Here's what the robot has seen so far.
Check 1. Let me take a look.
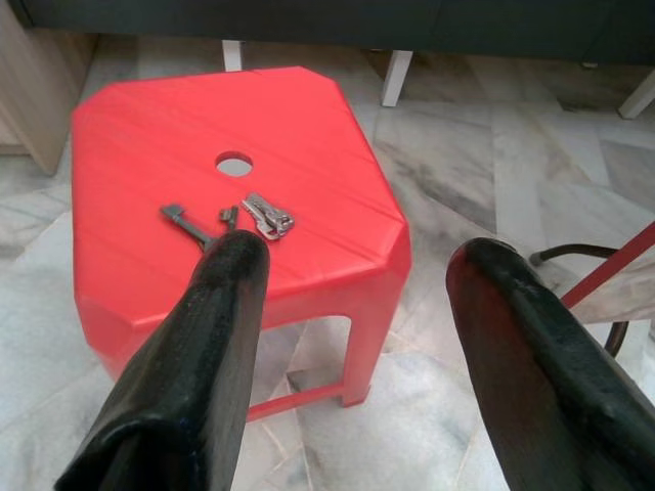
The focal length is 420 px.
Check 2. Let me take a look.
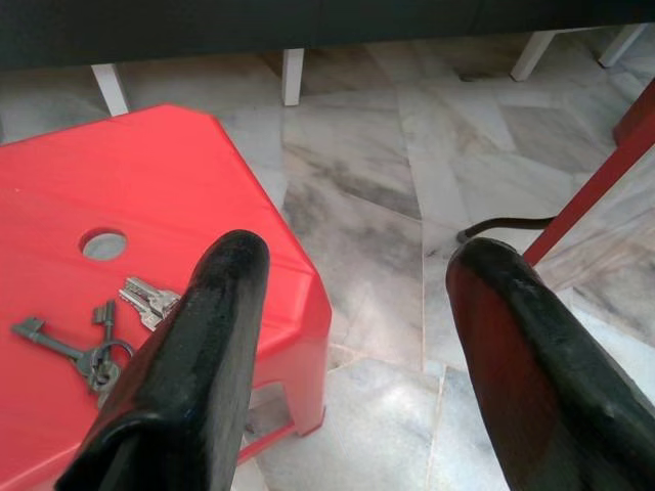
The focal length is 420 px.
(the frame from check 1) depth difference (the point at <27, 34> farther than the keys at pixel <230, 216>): 452 millimeters.
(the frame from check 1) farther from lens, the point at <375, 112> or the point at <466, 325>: The point at <375, 112>.
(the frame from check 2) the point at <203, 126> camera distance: 387 millimeters.
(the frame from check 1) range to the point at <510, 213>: 978 millimeters.
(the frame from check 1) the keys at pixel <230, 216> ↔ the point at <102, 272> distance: 101 millimeters.
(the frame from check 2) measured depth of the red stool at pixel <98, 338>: 272 millimeters.
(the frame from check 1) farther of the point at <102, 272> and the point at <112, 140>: The point at <112, 140>.
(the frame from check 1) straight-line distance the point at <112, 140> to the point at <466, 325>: 370 millimeters.
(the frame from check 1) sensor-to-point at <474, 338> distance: 90 millimeters.
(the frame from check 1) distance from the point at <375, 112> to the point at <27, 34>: 760 millimeters.
